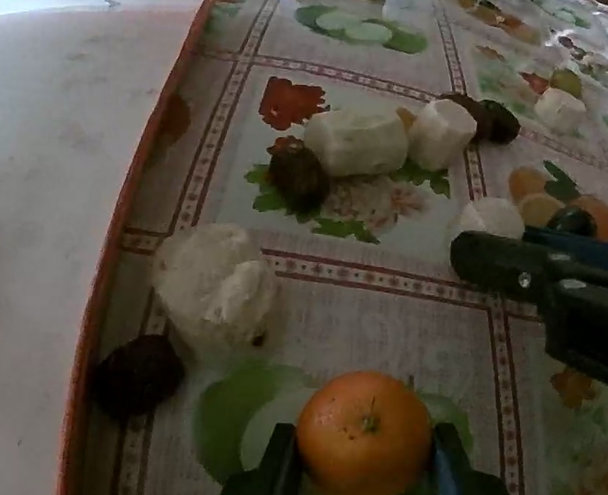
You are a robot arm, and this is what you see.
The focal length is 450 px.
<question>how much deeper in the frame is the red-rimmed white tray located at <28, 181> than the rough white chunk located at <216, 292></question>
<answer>38 millimetres</answer>
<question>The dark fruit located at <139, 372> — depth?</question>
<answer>111 millimetres</answer>
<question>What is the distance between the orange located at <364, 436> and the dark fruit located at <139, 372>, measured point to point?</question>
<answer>61 millimetres</answer>
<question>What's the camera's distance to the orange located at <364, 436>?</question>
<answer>94 millimetres</answer>
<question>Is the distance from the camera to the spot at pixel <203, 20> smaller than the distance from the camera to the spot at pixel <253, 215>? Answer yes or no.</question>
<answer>no</answer>
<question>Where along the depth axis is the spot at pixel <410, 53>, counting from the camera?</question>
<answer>255 millimetres</answer>
